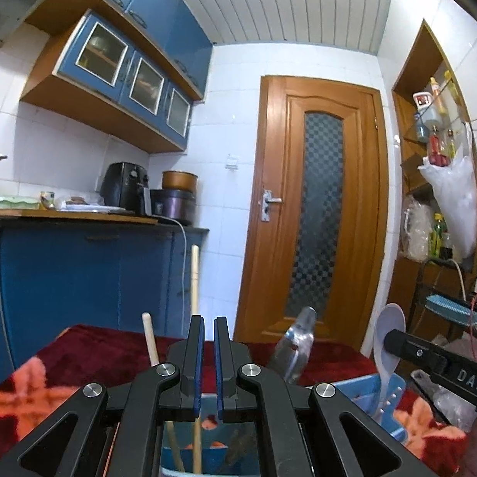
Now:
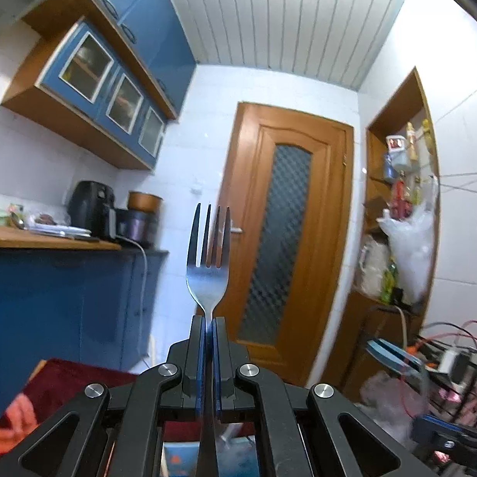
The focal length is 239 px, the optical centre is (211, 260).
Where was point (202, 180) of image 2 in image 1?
[236, 155]
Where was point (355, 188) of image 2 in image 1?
[390, 151]
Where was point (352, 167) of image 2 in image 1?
[384, 130]
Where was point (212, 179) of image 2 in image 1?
[246, 153]
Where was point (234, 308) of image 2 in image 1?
[279, 283]
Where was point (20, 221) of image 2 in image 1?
[50, 205]
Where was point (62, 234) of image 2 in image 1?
[95, 211]
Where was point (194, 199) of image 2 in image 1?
[230, 175]
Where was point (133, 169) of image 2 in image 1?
[164, 152]
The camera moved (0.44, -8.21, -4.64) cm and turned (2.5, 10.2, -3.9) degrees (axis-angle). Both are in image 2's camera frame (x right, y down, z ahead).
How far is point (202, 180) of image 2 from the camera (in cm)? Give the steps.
Same point in image 1: (236, 155)
Lens distortion: too large to triangulate
Depth ~ 151.1 cm
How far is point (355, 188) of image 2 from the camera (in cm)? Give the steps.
Same point in image 1: (390, 151)
Lens distortion: too large to triangulate
Depth ~ 132.8 cm
